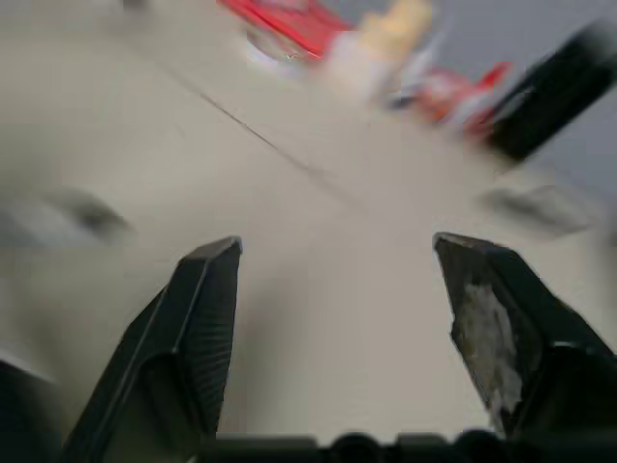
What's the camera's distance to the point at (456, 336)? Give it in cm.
about 9.0 centimetres
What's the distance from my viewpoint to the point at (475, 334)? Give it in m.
about 0.076 metres
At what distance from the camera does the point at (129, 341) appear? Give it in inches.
about 2.4 inches
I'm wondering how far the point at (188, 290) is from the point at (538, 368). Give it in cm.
about 6.1 centimetres
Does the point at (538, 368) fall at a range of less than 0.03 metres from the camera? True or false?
false
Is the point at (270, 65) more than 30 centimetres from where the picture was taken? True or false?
true
